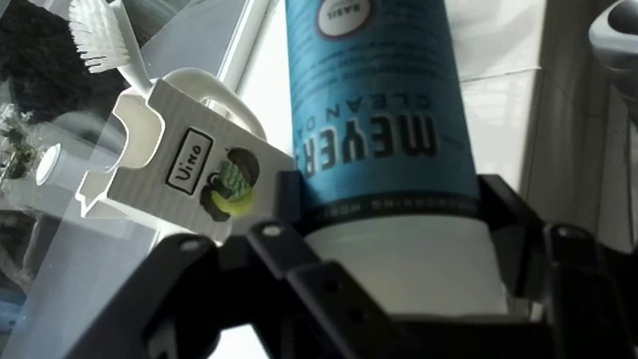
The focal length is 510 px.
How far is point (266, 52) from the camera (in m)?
0.721
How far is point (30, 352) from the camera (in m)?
0.625
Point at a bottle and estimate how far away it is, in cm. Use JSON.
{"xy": [391, 222], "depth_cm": 13.0}
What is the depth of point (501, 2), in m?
0.443
